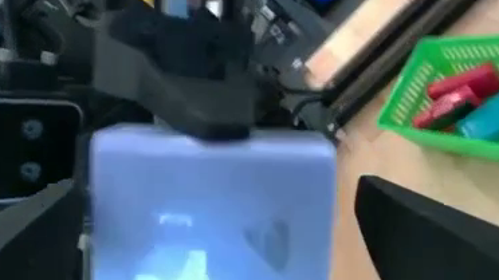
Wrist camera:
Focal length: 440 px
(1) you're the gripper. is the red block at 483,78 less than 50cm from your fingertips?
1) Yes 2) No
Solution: 1)
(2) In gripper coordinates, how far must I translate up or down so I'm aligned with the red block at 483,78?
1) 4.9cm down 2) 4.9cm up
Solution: 1)
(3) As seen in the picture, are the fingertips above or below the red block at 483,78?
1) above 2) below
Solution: 2)
